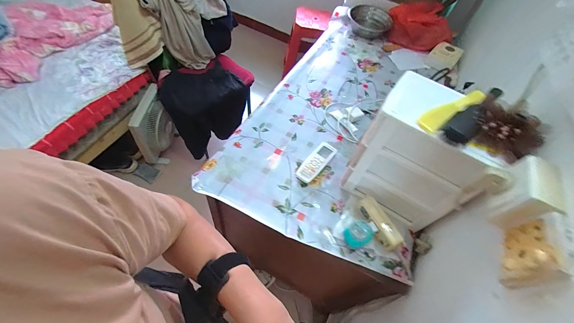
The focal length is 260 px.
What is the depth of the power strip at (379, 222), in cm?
65.3
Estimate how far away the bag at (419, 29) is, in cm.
119.1
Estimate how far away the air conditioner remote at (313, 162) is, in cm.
76.2
